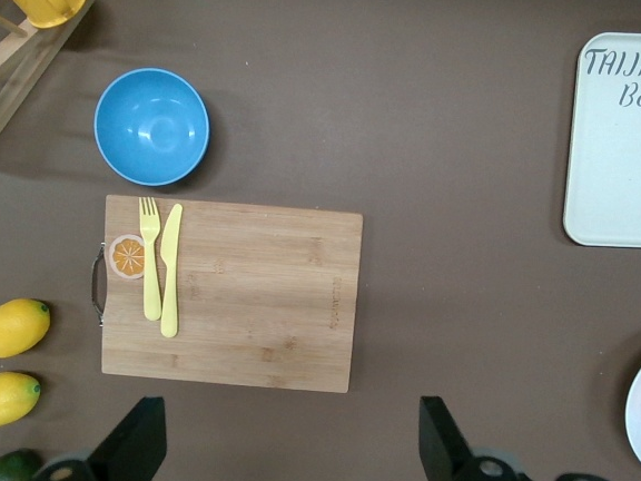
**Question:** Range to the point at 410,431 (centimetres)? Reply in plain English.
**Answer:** I'd estimate 58.4 cm.

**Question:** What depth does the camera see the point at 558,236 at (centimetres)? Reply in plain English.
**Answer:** Looks like 56.3 cm.

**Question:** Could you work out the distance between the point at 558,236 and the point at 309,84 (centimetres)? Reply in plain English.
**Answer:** Roughly 37.9 cm.

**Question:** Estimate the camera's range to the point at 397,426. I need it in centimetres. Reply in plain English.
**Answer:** Approximately 58.4 cm.

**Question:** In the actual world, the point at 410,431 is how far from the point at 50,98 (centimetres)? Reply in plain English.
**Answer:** Estimated: 64.7 cm.

